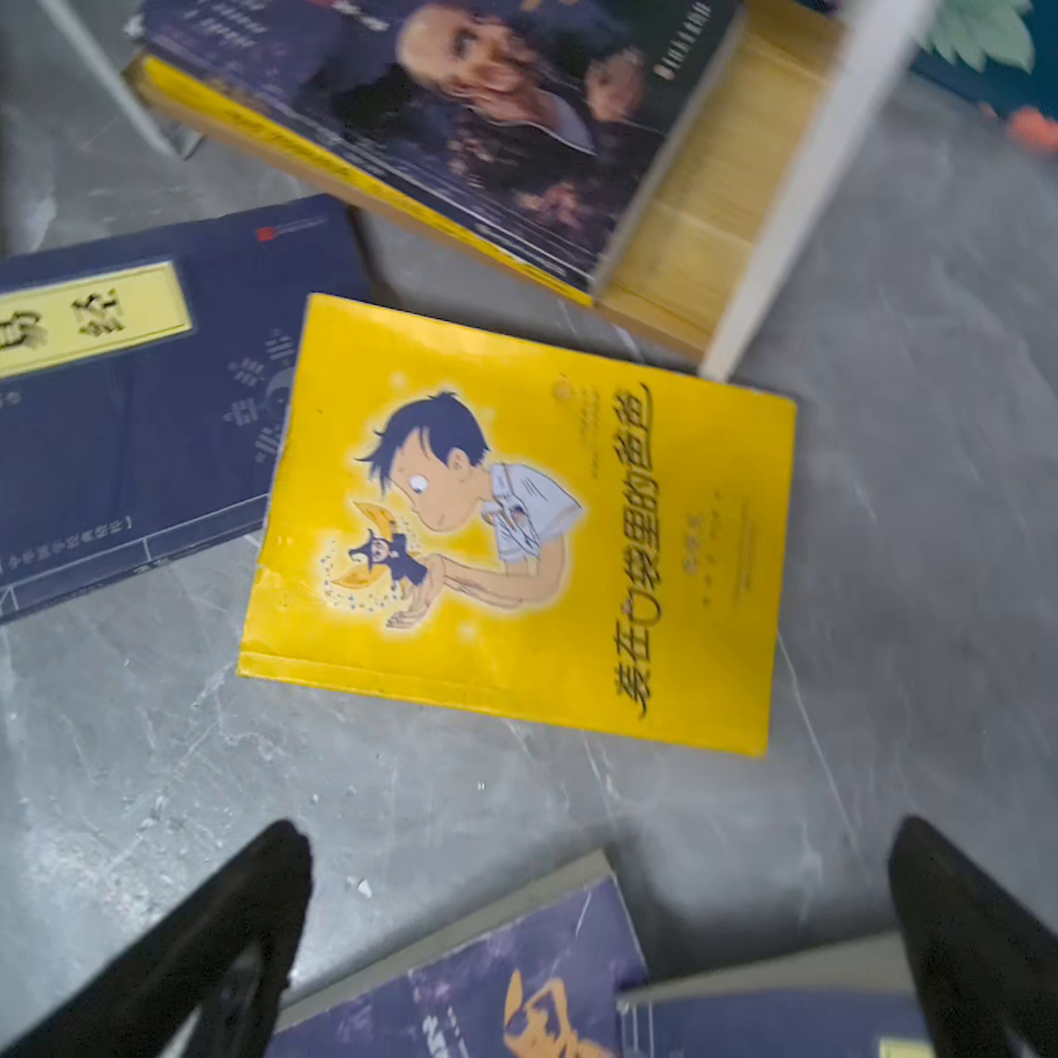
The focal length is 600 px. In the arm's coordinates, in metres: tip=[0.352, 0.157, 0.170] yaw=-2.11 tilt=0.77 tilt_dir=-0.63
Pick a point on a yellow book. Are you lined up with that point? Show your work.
Yellow book: at (514, 532)
Going straight down, the gripper lands at: (555, 762)
Gap right in the picture ≈ -0.018 m
Gap up in the picture ≈ 0.085 m
Picture right, in the arm's axes = (cos(yaw), sin(yaw)) = (cos(-2.11), sin(-2.11)) = (-0.513, -0.858)
Picture up, in the arm's axes = (-sin(yaw), cos(yaw)) = (0.858, -0.513)
Move = gap right × picture right + gap up × picture up = -0.018 × (-0.513, -0.858) + 0.085 × (0.858, -0.513) = (0.082, -0.028) m
New position = tip + move = (0.352, 0.157) + (0.082, -0.028) = (0.434, 0.129) m
Distance to move = √(0.082² + (-0.028)²) = 0.087 m
Lined up (within 0.02 m)? 0.087 ≥ 0.02, so no
